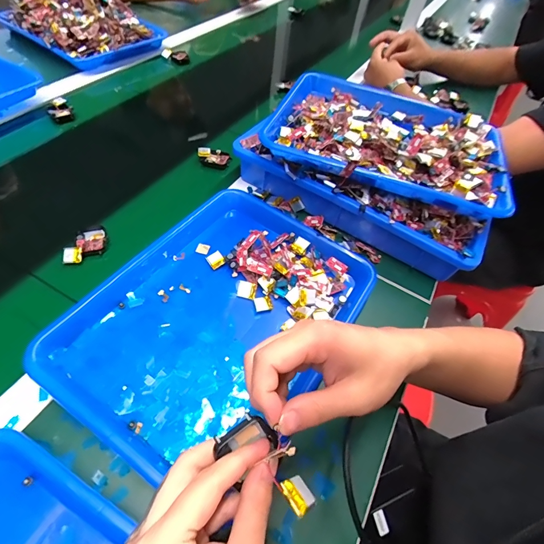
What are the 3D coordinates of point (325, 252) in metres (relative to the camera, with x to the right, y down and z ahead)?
(0.073, -0.027, 0.451)

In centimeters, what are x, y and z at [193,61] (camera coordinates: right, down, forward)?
(-23.8, -63.8, 101.0)

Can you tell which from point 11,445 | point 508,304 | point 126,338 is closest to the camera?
point 11,445

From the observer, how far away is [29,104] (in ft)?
1.905

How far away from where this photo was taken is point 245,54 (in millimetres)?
1250

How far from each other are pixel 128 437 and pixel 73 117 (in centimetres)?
56.5

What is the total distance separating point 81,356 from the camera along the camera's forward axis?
33.5 centimetres

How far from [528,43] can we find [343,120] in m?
0.741

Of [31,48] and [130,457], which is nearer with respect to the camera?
[130,457]

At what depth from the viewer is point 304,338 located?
0.219 metres

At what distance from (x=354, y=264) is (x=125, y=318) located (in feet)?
0.944

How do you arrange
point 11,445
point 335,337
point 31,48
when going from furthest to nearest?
point 31,48, point 11,445, point 335,337

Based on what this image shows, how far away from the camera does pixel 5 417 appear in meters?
0.308

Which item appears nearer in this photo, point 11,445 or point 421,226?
point 11,445

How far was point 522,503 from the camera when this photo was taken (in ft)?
0.833

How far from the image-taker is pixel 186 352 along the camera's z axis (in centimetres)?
35.3

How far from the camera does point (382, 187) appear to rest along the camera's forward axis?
1.410 feet

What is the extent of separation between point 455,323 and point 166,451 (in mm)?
1246

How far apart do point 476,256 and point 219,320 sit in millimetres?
322

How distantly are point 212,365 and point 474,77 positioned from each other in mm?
984

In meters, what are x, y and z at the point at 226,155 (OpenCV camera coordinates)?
(-0.077, -0.197, 0.561)

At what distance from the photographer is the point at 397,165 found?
1.465 ft

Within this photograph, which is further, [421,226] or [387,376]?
[421,226]
